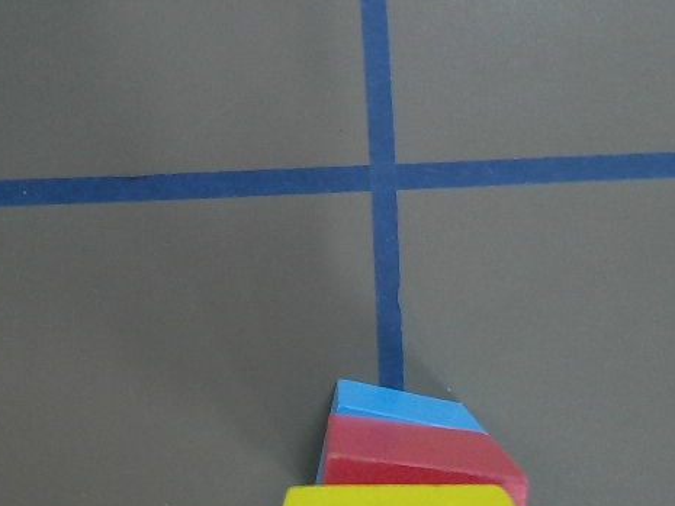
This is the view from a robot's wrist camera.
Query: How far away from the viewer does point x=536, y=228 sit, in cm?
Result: It's 26.3 cm away.
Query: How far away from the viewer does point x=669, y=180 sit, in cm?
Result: It's 26.3 cm away.
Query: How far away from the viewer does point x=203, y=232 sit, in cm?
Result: It's 26.3 cm away.
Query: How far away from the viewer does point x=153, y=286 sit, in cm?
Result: It's 26.3 cm away.
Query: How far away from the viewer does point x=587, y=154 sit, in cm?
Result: It's 26.3 cm away.
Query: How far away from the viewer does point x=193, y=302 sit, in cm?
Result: It's 26.3 cm away.
